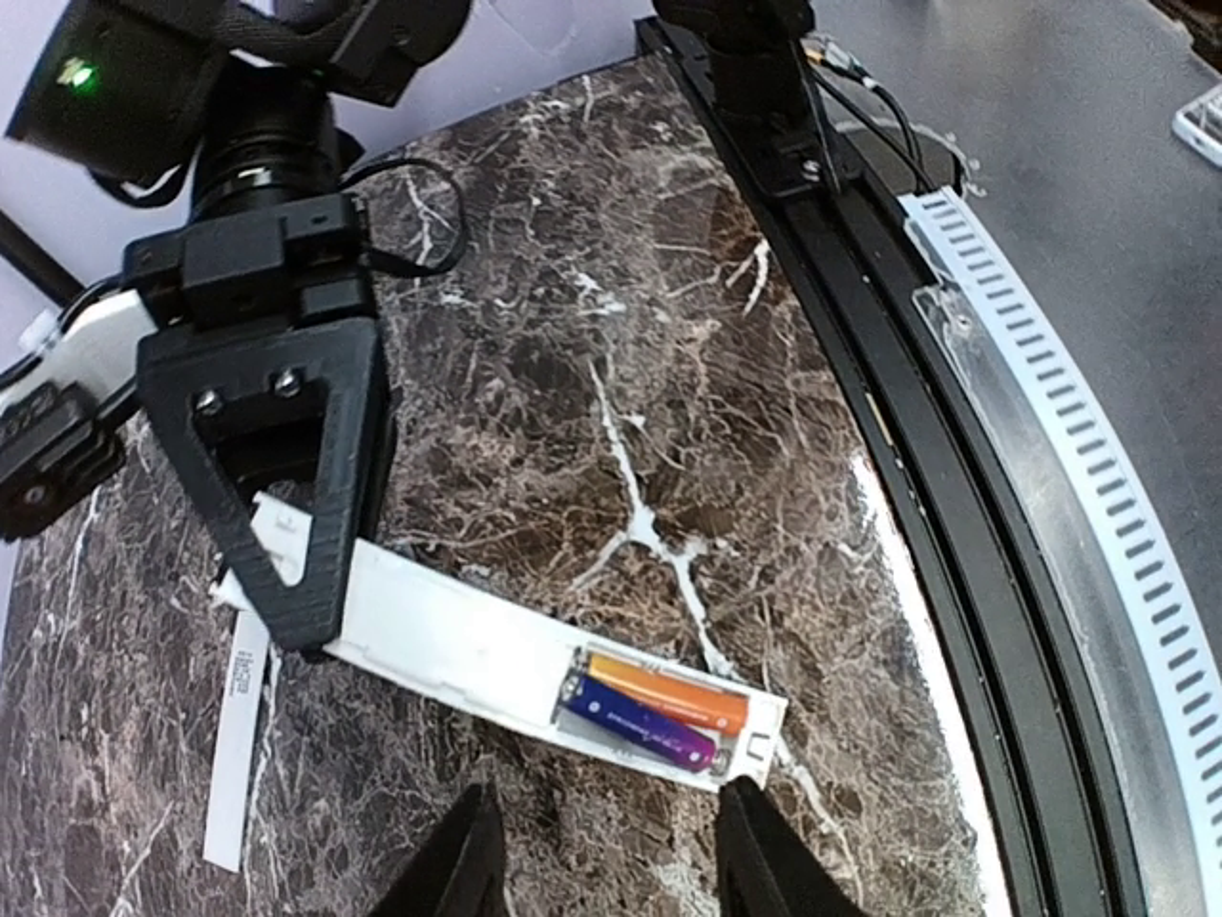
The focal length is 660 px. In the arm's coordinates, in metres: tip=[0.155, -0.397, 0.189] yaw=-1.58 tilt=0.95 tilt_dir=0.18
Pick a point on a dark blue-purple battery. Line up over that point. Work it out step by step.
Dark blue-purple battery: pixel (690, 749)
Spot straight below the gripper: (719, 795)
Error right in the picture ≈ 0.004 m
Error up in the picture ≈ 0.013 m
Picture right, in the arm's axes = (cos(yaw), sin(yaw)) = (cos(-1.58), sin(-1.58)) = (-0.009, -1.000)
Picture up, in the arm's axes = (-sin(yaw), cos(yaw)) = (1.000, -0.009)
Move = error right × picture right + error up × picture up = 0.004 × (-0.009, -1.000) + 0.013 × (1.000, -0.009) = (0.013, -0.004) m
Target = tip + move = (0.155, -0.397) + (0.013, -0.004) = (0.168, -0.401) m
Length of the move = √(0.013² + (-0.004)²) = 0.014 m
Lined up to begin with (within 0.02 m)? 0.014 < 0.02, so yes
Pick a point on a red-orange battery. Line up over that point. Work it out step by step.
Red-orange battery: pixel (707, 707)
Spot straight below the gripper: (719, 795)
Error right in the picture ≈ 0.009 m
Error up in the picture ≈ 0.023 m
Picture right, in the arm's axes = (cos(yaw), sin(yaw)) = (cos(-1.58), sin(-1.58)) = (-0.009, -1.000)
Picture up, in the arm's axes = (-sin(yaw), cos(yaw)) = (1.000, -0.009)
Move = error right × picture right + error up × picture up = 0.009 × (-0.009, -1.000) + 0.023 × (1.000, -0.009) = (0.023, -0.009) m
Target = tip + move = (0.155, -0.397) + (0.023, -0.009) = (0.178, -0.406) m
Length of the move = √(0.023² + (-0.009)²) = 0.025 m
Lined up to begin with (within 0.02 m)? 0.025 ≥ 0.02, so no
